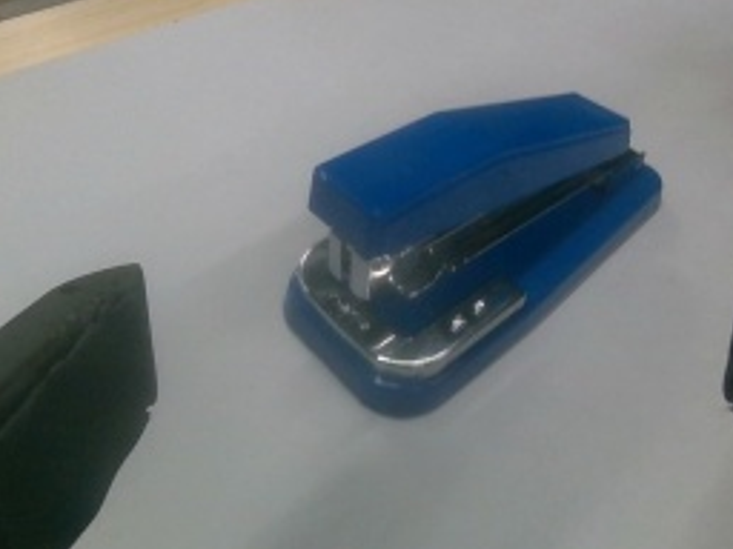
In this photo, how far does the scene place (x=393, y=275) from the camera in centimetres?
15.6

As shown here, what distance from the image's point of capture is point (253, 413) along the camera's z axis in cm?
16.3

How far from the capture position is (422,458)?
0.156 metres

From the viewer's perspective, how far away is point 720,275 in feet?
0.646

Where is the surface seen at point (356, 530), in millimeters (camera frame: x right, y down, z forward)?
(-2, 58, 144)

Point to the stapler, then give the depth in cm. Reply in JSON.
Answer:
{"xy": [476, 241], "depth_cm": 17.0}

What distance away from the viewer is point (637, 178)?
0.692 feet

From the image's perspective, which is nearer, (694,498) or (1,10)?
(694,498)

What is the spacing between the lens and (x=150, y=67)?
0.275 metres

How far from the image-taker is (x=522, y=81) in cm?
27.2

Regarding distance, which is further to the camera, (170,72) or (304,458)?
(170,72)

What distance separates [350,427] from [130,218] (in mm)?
108

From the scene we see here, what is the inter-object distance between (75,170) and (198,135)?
4.6cm

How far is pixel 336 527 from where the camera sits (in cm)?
14.5

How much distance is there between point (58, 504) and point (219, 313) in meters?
0.116

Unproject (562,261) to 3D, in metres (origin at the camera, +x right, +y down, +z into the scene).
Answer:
(0.059, -0.004, 0.187)

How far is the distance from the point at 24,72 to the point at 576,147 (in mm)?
236

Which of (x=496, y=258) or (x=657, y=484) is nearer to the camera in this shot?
(x=657, y=484)
